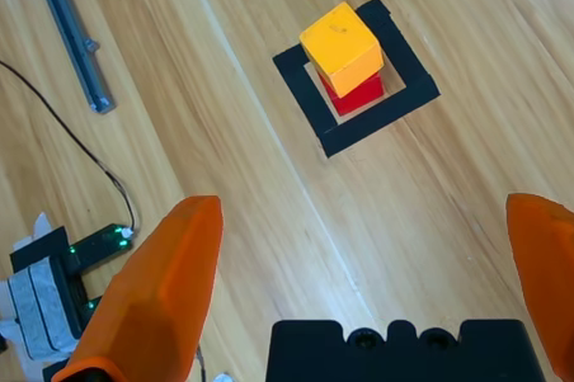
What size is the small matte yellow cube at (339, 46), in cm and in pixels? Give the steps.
Physical span ≈ 5.1 cm
Edge pixels: (319, 19), (365, 80)
Apparent span = √((365 − 319)² + (80 − 19)²) = 76 px
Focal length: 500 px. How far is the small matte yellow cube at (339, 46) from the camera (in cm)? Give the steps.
Depth = focal length × physical span ÷ apparent span = 500 × 5.1 ÷ 76 = 33.6 cm
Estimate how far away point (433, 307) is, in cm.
36.2
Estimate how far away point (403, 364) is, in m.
0.076
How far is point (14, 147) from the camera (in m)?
0.446
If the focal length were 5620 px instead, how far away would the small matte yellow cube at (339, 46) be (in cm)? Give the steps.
Depth = focal length × physical span ÷ apparent span = 5620 × 5.1 ÷ 76 = 377.1 cm
